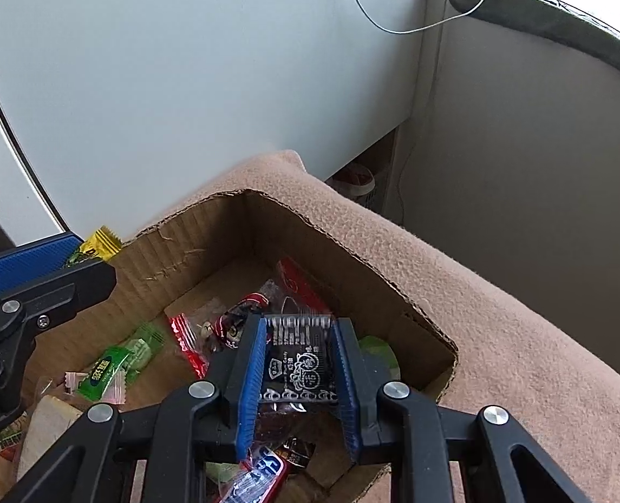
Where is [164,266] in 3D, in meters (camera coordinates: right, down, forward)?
(-0.092, 0.010, 0.197)

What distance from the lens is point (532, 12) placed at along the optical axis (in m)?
0.332

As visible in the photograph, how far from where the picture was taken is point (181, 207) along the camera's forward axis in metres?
0.278

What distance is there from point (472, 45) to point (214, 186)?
496 mm

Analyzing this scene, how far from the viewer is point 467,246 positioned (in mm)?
724

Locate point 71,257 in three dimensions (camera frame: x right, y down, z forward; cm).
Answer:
(-10.7, 0.4, 12.3)

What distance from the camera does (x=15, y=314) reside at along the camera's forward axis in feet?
0.236

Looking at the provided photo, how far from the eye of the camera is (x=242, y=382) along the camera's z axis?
0.267 feet

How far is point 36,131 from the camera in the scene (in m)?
0.156

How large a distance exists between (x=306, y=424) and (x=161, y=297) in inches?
4.84

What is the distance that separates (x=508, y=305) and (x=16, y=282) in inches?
11.58

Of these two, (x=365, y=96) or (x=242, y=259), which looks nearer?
(x=242, y=259)

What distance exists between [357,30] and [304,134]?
161 millimetres

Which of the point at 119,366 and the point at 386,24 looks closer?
the point at 119,366

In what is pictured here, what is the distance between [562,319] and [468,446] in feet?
2.595

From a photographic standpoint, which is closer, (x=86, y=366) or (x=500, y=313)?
(x=86, y=366)

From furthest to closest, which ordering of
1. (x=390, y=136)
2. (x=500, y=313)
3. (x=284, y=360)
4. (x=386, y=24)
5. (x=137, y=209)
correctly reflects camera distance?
(x=390, y=136)
(x=386, y=24)
(x=137, y=209)
(x=500, y=313)
(x=284, y=360)

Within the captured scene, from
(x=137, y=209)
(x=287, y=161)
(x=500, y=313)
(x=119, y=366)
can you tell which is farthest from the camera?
(x=287, y=161)

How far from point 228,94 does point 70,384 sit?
272 millimetres

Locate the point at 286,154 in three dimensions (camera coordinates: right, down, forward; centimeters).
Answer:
(-2.5, -10.6, 35.2)

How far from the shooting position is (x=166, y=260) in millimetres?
196

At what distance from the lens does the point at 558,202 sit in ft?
1.629

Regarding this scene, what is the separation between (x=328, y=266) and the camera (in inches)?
7.24
